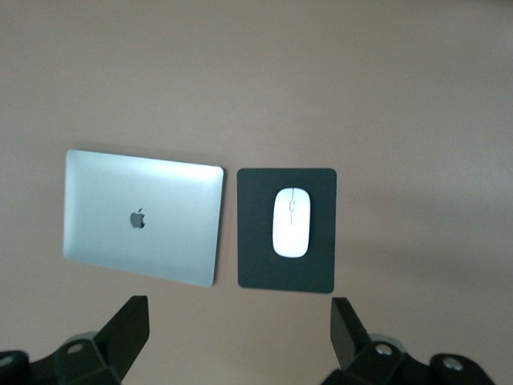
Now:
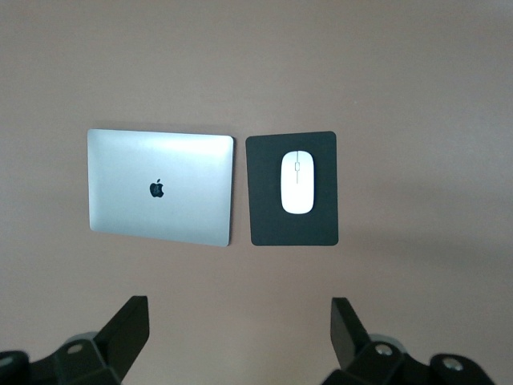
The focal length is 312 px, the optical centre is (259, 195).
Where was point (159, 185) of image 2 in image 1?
[140, 215]
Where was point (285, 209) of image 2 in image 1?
[277, 251]
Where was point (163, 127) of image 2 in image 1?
[149, 152]
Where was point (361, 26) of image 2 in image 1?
[368, 57]
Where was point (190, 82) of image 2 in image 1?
[180, 106]
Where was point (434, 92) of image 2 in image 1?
[446, 133]
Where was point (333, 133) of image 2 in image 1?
[334, 171]
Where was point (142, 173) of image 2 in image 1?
[123, 201]
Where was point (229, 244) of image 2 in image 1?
[213, 284]
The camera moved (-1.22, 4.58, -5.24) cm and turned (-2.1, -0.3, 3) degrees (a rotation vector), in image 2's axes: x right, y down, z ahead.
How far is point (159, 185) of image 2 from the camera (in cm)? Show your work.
Same point in image 1: (140, 215)
Lens distortion: small
Corrected for the turn = (140, 215) rotated by (2.1, 0.3, -3) degrees = (143, 210)
Disparity in y = 210 - 185 = 25 px
Pixels from centre = 210 - 195 = 15 px
Depth = (focal length * move down - pixels from centre * move ahead) / disparity = (312 * 4.58 - 15 * (-5.24)) / 25 = (1428.96 - (-78.6)) / 25 = 1507.56 / 25 = 60.3 cm
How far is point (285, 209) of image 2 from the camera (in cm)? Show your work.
Same point in image 1: (277, 251)
Lens distortion: small
Corrected for the turn = (277, 251) rotated by (2.1, 0.3, -3) degrees = (281, 238)
Disparity in y = 238 - 209 = 29 px
Pixels from centre = 238 - 195 = 43 px
Depth = (focal length * move down - pixels from centre * move ahead) / disparity = (312 * 4.58 - 43 * (-5.24)) / 29 = (1428.96 - (-225.32)) / 29 = 1654.28 / 29 = 57.0 cm
